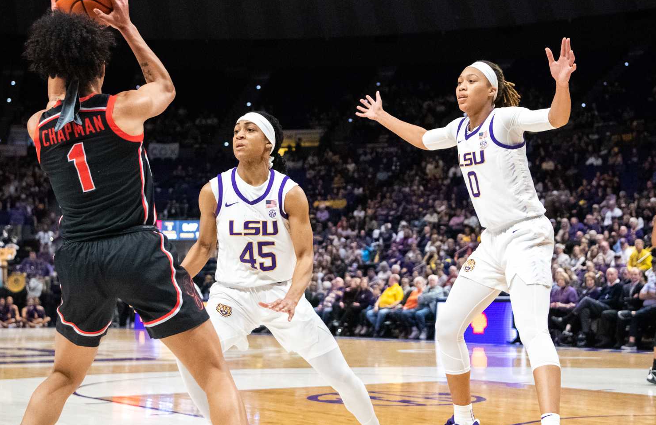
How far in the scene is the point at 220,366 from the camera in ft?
12.0

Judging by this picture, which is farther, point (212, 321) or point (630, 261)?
point (630, 261)

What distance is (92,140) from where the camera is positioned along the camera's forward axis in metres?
3.64

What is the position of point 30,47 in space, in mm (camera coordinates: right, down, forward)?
(-1235, -686, 3666)

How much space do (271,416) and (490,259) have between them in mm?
2368

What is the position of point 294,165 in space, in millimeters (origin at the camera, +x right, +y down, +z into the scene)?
(-1142, -1602, 29651)

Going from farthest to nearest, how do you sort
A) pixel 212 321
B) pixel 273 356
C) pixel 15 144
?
pixel 15 144, pixel 273 356, pixel 212 321

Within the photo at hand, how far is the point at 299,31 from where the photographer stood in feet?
88.3

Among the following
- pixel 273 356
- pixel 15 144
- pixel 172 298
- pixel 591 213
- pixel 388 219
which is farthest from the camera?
pixel 15 144

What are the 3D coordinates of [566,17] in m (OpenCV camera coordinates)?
(6.64, -5.41, 24.28)

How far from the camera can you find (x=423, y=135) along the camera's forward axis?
5590mm

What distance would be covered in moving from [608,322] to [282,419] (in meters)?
9.21

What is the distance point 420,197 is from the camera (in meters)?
24.7

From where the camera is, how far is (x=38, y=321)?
66.8ft

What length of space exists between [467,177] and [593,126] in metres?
20.8

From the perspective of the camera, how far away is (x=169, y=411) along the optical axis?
6.74 metres

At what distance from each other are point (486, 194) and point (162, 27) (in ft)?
77.8

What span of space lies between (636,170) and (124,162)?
19.6 metres

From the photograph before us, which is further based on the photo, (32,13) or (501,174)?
(32,13)

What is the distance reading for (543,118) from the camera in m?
4.70

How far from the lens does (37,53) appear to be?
3.60m

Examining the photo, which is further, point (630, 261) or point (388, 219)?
point (388, 219)

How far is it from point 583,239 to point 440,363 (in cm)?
612
